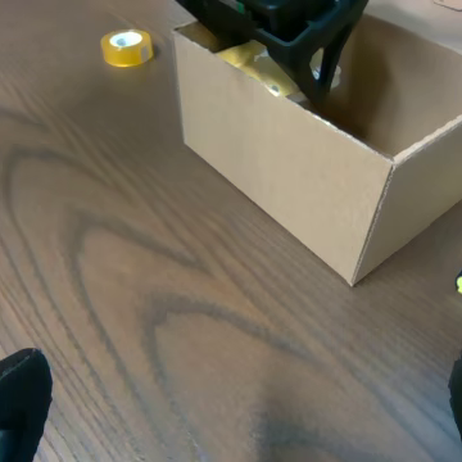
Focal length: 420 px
Determine whether the yellow tape roll is narrower than 4 centimetres.
No.
